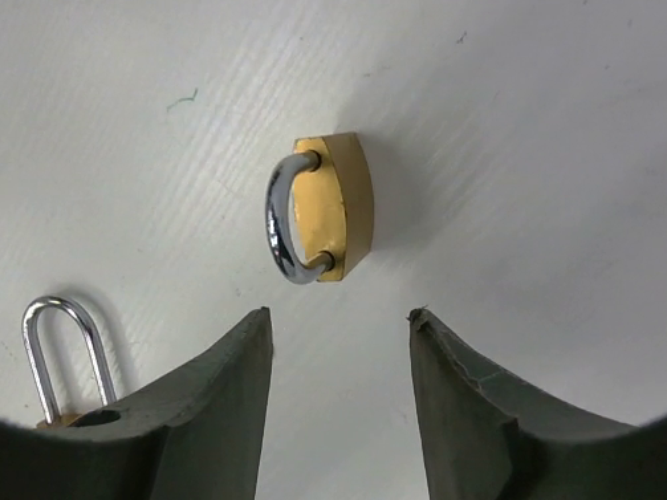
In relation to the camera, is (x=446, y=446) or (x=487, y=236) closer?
(x=446, y=446)

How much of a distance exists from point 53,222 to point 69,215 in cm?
1.1

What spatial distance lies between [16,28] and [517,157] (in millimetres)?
221

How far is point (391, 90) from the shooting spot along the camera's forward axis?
0.624ft

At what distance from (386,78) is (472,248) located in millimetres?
71

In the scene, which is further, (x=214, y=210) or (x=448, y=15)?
(x=214, y=210)

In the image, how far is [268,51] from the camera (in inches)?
7.89

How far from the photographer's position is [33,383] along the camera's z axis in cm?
28.5

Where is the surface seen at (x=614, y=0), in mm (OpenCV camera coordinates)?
(90, -79, 163)

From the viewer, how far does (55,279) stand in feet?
0.857

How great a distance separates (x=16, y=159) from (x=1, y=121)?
0.018 meters

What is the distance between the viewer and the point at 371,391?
0.730 ft

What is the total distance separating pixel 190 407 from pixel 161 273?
17.1 centimetres

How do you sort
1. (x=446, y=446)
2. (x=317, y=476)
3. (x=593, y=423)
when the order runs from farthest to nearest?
(x=317, y=476) → (x=446, y=446) → (x=593, y=423)

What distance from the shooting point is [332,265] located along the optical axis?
0.172 m

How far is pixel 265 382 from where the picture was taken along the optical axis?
13.4 centimetres

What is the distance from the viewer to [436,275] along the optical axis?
0.662ft

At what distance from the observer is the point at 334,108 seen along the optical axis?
0.198 m

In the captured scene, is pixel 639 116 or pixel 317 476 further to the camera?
pixel 317 476

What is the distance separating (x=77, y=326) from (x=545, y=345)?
0.223 metres

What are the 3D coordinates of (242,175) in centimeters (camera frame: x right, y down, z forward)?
(-3.8, -3.1, 21.6)

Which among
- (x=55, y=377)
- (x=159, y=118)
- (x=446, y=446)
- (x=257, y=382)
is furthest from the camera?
(x=55, y=377)

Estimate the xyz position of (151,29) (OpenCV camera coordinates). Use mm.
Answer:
(-74, -89, 213)
